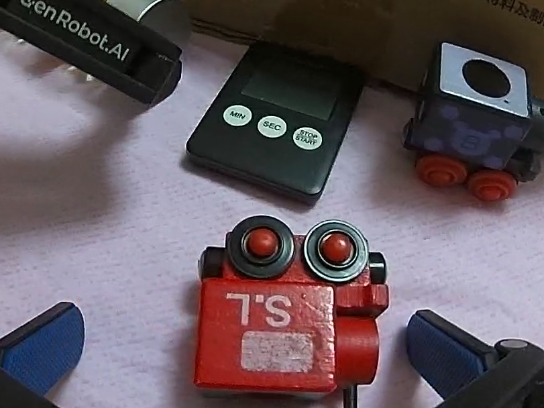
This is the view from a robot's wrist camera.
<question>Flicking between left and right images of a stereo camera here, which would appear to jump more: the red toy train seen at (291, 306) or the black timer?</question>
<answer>the red toy train</answer>
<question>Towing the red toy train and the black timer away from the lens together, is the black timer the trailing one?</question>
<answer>no</answer>
